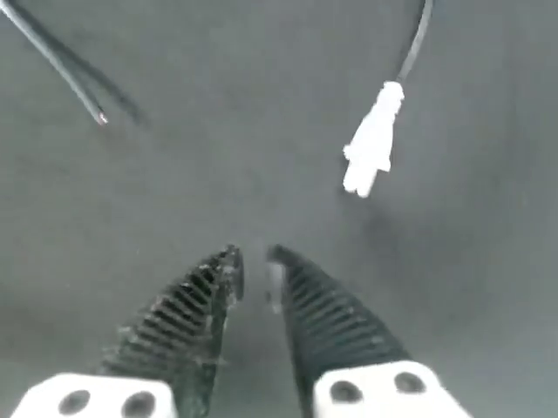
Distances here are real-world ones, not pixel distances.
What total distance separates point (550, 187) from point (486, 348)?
122 millimetres

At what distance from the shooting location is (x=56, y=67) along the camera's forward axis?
16.8 centimetres

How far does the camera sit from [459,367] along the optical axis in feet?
0.92

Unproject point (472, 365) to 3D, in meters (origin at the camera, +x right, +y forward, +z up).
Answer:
(0.141, 0.282, -0.115)

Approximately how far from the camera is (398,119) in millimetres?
195

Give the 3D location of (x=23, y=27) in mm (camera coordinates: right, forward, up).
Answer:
(-102, 160, 71)

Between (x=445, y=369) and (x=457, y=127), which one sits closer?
(x=457, y=127)

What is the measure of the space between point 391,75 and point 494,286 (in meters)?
0.15

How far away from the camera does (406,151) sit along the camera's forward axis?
20.2 cm

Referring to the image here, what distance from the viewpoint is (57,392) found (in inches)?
2.85

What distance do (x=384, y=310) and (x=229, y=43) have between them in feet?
0.59

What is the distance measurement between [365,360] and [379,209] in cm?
14.1

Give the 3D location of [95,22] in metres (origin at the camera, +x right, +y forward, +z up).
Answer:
(-0.073, 0.163, 0.074)

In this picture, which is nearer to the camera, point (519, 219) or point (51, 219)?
point (51, 219)

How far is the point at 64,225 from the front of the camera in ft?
0.65

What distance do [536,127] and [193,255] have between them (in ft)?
0.63

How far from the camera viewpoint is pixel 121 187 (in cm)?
19.3

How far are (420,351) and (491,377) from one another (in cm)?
6.9

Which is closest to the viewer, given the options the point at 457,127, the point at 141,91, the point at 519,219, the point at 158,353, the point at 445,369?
the point at 158,353

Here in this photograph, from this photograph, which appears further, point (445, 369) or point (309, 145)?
point (445, 369)

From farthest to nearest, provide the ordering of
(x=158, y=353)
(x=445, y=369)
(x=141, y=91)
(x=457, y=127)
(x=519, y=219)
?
(x=445, y=369) > (x=519, y=219) > (x=457, y=127) > (x=141, y=91) > (x=158, y=353)

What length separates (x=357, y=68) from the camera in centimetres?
18.2

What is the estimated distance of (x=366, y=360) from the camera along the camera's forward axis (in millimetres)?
85
